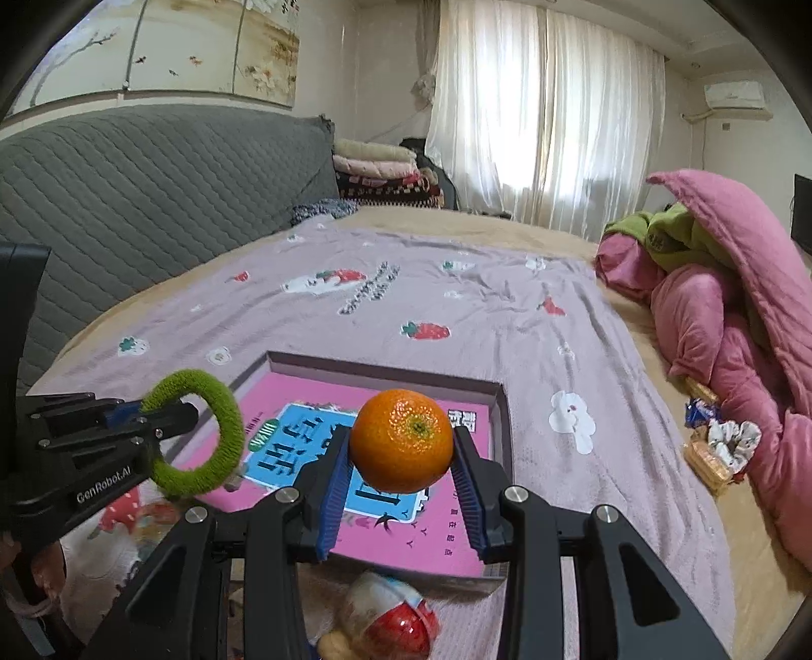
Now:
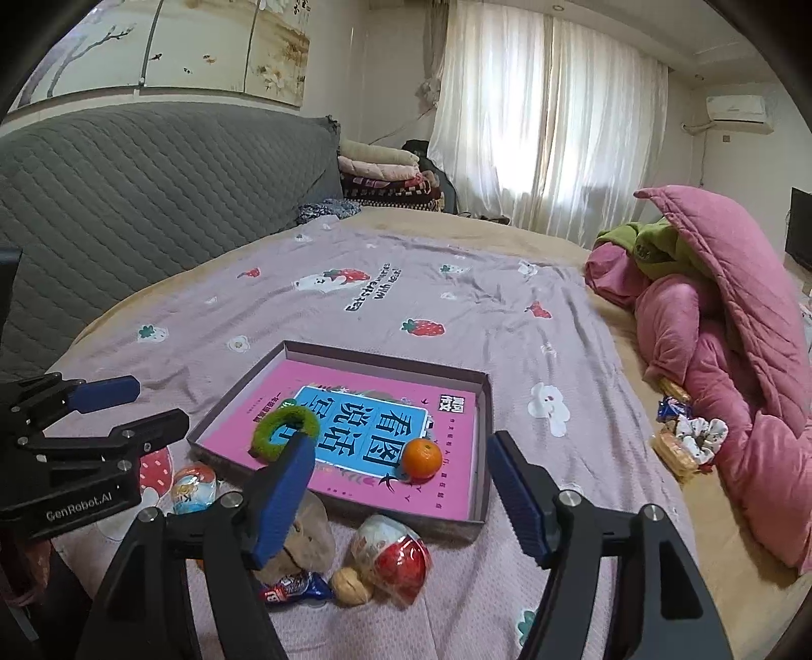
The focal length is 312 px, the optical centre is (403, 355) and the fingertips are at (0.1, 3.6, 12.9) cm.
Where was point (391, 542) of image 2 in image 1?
[384, 610]
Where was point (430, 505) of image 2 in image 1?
[437, 552]
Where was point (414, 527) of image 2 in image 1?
[416, 583]
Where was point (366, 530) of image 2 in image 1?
[355, 593]
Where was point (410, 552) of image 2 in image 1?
[408, 622]
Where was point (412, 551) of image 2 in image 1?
[411, 620]
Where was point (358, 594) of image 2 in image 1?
out of view
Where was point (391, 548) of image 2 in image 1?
[383, 618]
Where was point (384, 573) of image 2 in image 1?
[376, 647]
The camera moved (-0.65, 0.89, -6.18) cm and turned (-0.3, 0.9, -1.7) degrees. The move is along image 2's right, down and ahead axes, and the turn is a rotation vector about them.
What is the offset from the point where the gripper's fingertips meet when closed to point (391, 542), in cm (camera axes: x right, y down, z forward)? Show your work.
Match in image 1: (384, 610)
Lens distortion: too large to triangulate
Depth ≈ 19.2 cm
Right of the camera ≈ -0.8 cm
Down from the camera ≈ 13.2 cm
From the fingertips = (right, down, depth) - fingertips = (-0.8, 13.2, 19.2) - (0.1, 3.6, 12.9) = (-0.9, 9.6, 6.3) cm
Would the fingertips close on that exact spot? no
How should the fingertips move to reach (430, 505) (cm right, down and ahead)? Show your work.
Match in image 1: (437, 552)
Lens distortion: too large to triangulate
Depth ≈ 26.2 cm
Right of the camera ≈ 2.5 cm
Down from the camera ≈ 13.8 cm
From the fingertips = (right, down, depth) - fingertips = (2.5, 13.8, 26.2) - (0.1, 3.6, 12.9) = (2.4, 10.2, 13.3) cm
Would the fingertips close on that exact spot? no
